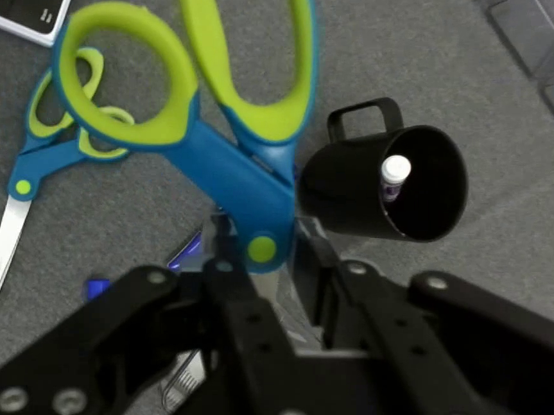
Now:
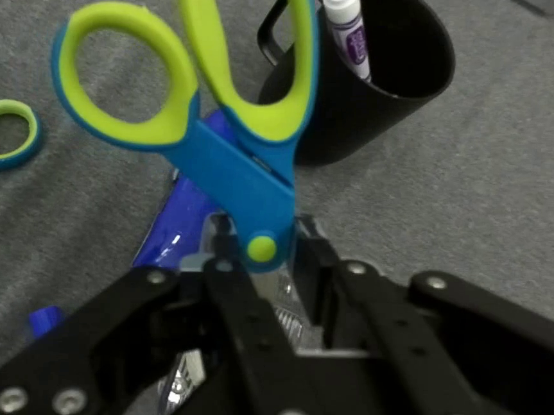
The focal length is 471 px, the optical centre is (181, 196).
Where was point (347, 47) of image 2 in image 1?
[387, 190]
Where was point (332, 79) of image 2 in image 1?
[367, 201]
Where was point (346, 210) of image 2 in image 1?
hidden
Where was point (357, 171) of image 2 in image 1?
[357, 238]
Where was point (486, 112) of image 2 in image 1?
[480, 218]
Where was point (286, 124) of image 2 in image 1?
moved
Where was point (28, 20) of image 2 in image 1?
hidden
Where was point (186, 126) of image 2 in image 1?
moved
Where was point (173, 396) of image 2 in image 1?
hidden
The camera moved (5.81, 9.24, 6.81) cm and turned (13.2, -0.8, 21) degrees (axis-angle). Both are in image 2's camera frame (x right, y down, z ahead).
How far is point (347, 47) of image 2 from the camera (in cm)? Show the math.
In image 1: (387, 190)
Lens distortion: small
Without the rotation = (387, 190) rotated by (-13.2, 0.8, -21) degrees = (400, 221)
Shift in y = 221 - 47 = 174 px
Pixels from centre = 221 - 196 = 25 px
Depth = (focal length × move down - pixels from centre × move ahead) / shift = (471 × 9.24 - 25 × 6.81) / 174 = (4352.04 - 170.25) / 174 = 4181.79 / 174 = 24.0 cm
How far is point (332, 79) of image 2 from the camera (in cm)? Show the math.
In image 1: (367, 201)
Lens distortion: small
Without the rotation = (367, 201) rotated by (-13.2, 0.8, -21) degrees = (386, 239)
Shift in y = 239 - 79 = 160 px
Pixels from centre = 239 - 196 = 43 px
Depth = (focal length × move down - pixels from centre × move ahead) / shift = (471 × 9.24 - 43 × 6.81) / 160 = (4352.04 - 292.83) / 160 = 4059.21 / 160 = 25.4 cm
